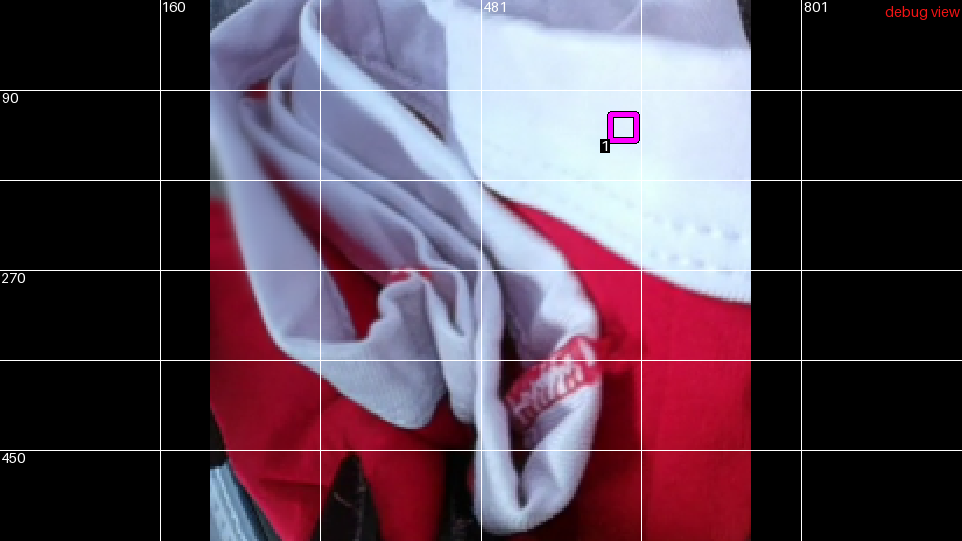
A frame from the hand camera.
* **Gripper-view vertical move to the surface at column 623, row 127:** Up
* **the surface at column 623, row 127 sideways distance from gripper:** Right by 2 cm
